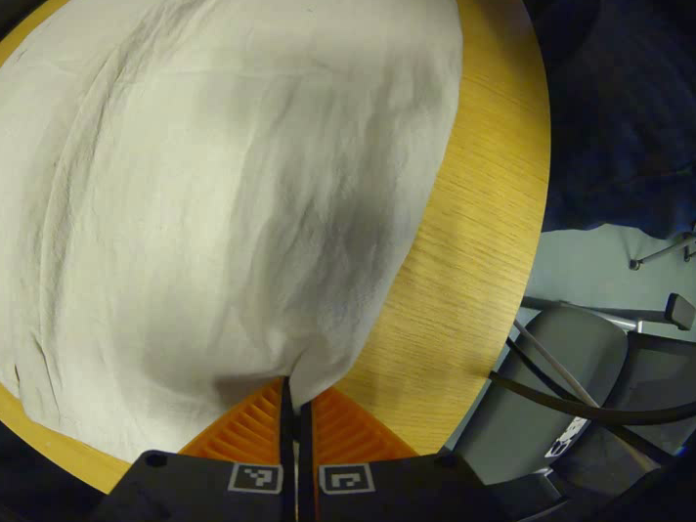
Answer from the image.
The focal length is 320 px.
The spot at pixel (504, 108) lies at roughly 13.6 cm from the camera.
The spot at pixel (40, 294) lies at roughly 10.7 cm from the camera.
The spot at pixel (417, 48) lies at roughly 12.5 cm from the camera.
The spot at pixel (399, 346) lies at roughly 14.0 cm from the camera.
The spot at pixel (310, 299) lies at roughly 12.6 cm from the camera.
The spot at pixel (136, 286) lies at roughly 11.6 cm from the camera.
